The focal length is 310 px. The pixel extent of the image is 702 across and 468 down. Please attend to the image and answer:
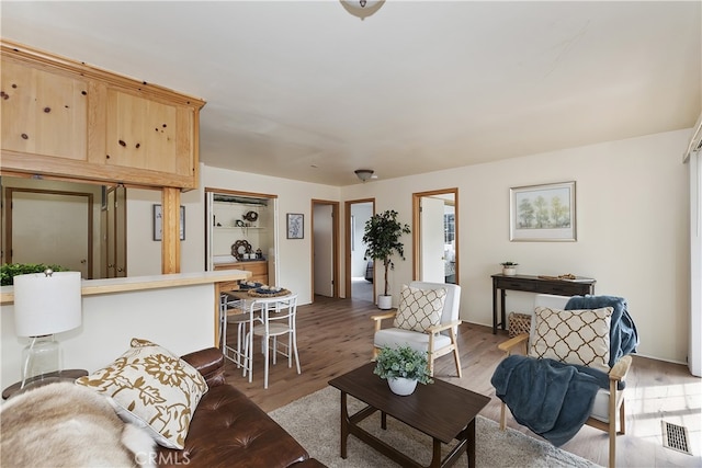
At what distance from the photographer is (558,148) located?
3943 mm

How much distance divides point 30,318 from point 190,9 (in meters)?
1.67

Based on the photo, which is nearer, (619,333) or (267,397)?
(619,333)

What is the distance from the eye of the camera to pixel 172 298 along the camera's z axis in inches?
90.7

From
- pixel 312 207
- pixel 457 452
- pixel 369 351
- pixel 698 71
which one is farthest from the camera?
pixel 312 207

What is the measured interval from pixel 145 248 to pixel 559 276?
519 centimetres

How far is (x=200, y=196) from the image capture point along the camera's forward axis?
455cm

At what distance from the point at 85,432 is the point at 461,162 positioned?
15.6 feet

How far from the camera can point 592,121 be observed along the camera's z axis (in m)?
2.99

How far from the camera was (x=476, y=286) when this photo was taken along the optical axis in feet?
15.8

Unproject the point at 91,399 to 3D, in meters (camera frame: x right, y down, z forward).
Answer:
(-0.92, 0.58, 1.10)

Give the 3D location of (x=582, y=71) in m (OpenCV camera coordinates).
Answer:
(1.56, -1.09, 2.10)

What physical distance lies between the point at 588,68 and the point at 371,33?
4.93 feet

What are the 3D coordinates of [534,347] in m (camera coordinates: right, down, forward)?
(1.36, 0.84, 2.30)

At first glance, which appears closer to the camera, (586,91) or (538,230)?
(586,91)

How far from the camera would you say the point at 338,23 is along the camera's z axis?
5.28ft

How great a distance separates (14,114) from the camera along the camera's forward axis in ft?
5.72

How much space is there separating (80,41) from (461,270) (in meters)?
4.90

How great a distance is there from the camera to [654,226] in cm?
342

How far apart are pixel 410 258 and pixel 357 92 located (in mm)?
3791

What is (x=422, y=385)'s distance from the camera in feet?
6.42

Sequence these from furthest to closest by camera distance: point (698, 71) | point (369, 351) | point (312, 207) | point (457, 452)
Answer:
point (312, 207), point (369, 351), point (698, 71), point (457, 452)
